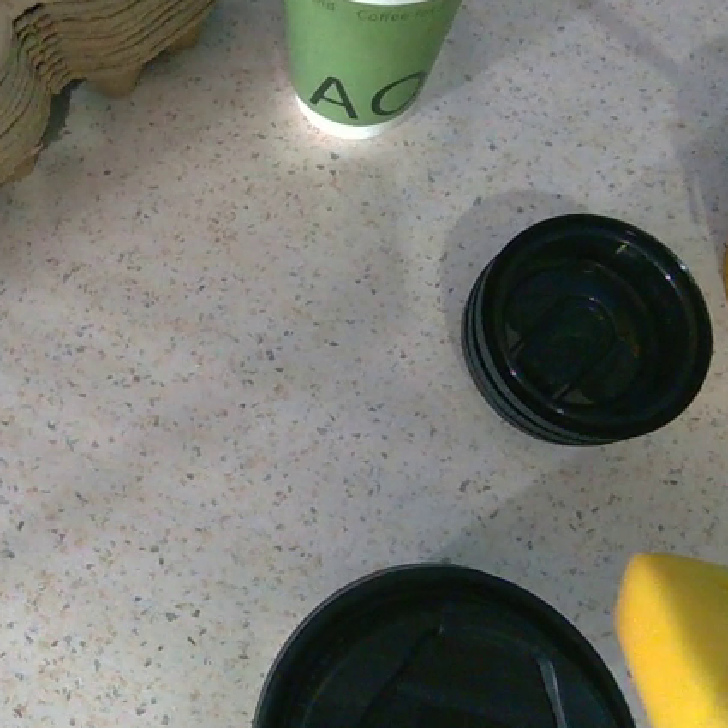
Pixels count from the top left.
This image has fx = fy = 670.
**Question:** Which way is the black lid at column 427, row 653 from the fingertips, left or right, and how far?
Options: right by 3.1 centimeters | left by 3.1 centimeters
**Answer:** right by 3.1 centimeters

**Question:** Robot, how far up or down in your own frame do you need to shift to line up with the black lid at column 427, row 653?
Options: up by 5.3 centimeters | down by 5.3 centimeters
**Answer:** down by 5.3 centimeters

